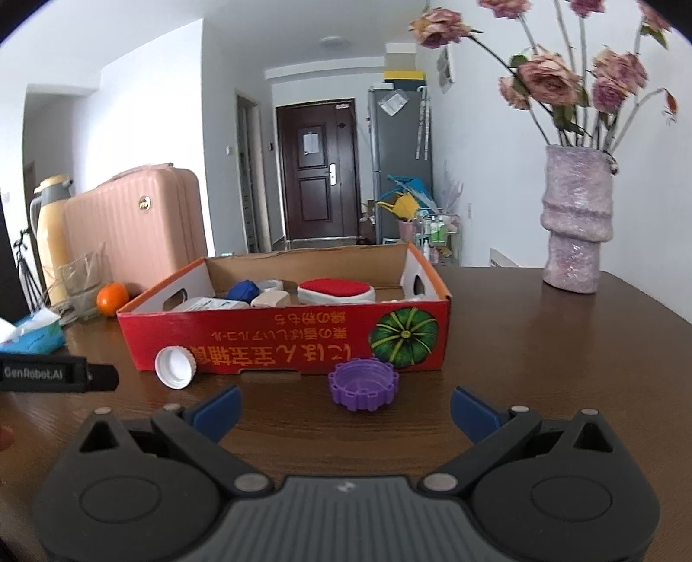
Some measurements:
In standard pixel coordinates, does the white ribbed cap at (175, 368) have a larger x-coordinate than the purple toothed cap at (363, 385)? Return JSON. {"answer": "no"}
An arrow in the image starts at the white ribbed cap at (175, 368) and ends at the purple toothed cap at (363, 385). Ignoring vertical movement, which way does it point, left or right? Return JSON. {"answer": "right"}
